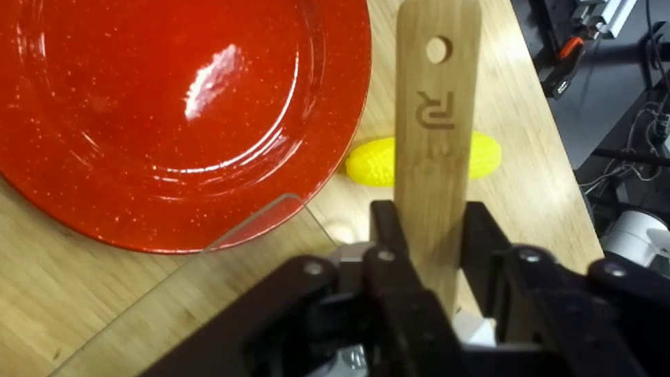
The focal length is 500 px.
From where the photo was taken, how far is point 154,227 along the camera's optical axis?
316mm

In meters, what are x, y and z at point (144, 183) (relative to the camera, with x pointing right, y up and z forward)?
(-0.120, 0.004, 0.319)

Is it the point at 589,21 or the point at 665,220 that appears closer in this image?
the point at 589,21

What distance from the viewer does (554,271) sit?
120 mm

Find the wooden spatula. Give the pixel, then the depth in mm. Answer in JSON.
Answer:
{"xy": [435, 104], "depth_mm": 149}

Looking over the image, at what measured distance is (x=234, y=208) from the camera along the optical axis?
34.5cm

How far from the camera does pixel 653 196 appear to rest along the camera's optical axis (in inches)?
99.17

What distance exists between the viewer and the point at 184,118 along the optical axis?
328 millimetres

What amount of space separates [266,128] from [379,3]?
0.460 ft

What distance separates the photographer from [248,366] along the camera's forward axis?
92 mm

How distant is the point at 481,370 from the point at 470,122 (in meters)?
0.082

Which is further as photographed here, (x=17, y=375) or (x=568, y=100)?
(x=568, y=100)

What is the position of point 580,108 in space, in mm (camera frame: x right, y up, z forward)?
(362, 119, 733)

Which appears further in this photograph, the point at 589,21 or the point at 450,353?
the point at 589,21

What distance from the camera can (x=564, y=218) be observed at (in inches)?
23.35

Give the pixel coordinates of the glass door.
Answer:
(192,294)

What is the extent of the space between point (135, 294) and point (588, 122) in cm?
68.4

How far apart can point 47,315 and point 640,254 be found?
1.247m

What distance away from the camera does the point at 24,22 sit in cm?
26.7
